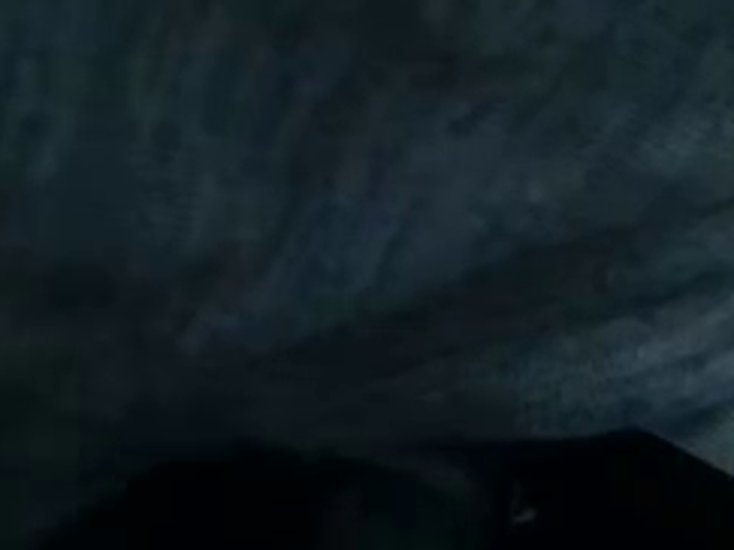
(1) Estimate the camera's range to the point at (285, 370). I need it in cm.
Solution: 8.8 centimetres
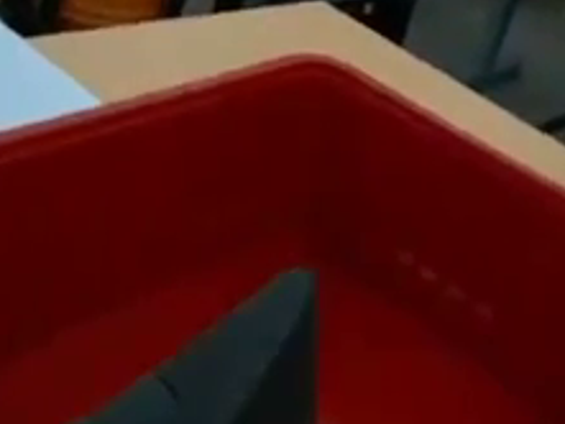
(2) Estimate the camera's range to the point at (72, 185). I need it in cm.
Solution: 63.4 centimetres
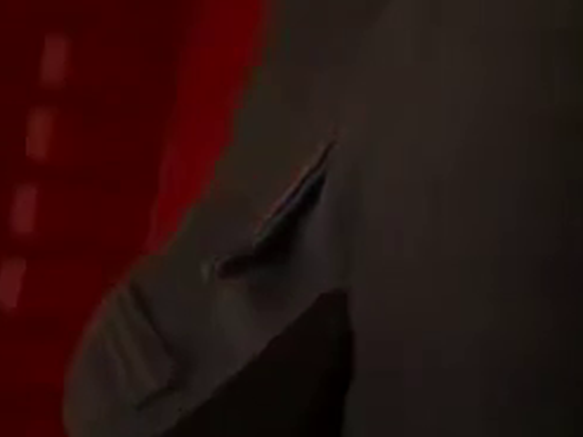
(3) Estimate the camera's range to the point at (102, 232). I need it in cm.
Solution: 35.1 centimetres
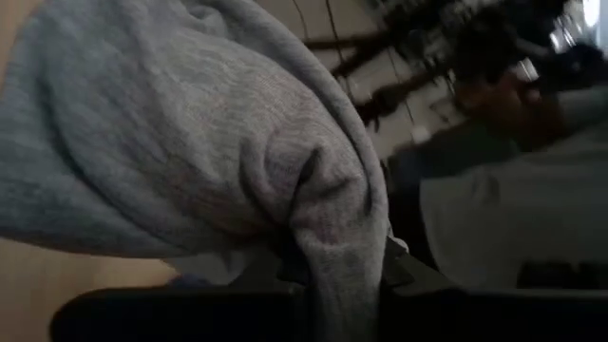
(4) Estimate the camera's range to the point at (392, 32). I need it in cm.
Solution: 68.7 centimetres
